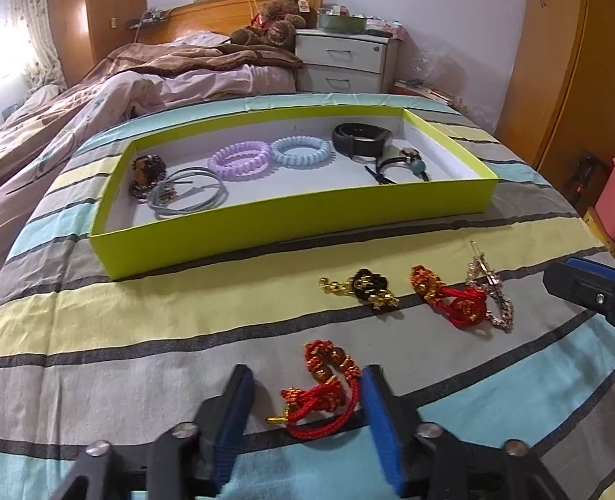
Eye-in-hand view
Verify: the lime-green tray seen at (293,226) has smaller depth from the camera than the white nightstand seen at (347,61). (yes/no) Yes.
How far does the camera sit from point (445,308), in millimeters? 146
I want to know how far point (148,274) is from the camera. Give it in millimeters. 158
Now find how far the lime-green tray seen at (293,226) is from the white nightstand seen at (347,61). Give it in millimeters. 1239
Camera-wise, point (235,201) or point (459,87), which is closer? point (235,201)
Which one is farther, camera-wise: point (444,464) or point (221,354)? point (221,354)
